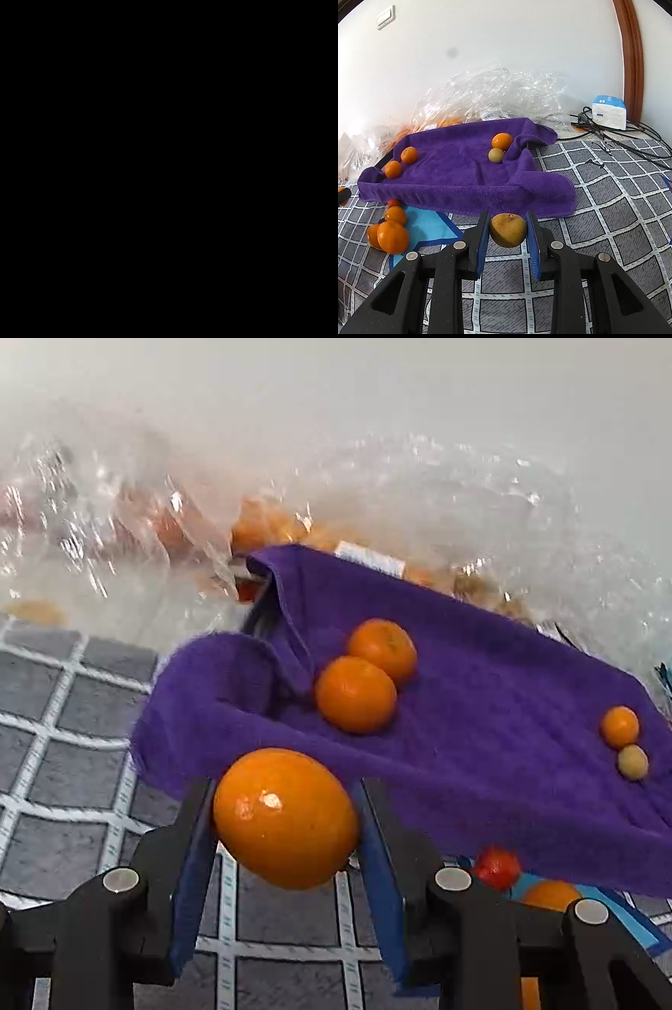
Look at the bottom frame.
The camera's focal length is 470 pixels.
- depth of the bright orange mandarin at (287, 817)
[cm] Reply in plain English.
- The photo places the bright orange mandarin at (287, 817) at a depth of 9.8 centimetres.
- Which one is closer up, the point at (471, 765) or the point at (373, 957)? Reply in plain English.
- Of the point at (471, 765) and the point at (373, 957), the lower depth value goes to the point at (373, 957).
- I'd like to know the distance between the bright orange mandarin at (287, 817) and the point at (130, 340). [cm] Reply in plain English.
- The Euclidean distance from the bright orange mandarin at (287, 817) to the point at (130, 340) measures 46.1 centimetres.
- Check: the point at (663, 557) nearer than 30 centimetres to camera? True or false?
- False
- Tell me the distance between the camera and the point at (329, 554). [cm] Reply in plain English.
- The estimated depth of the point at (329, 554) from the camera is 33.4 centimetres.
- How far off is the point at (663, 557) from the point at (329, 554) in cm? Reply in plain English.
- The distance from the point at (329, 554) to the point at (663, 557) is 46.3 centimetres.
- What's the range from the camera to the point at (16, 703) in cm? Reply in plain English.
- From the lens, the point at (16, 703) is about 16.9 centimetres away.
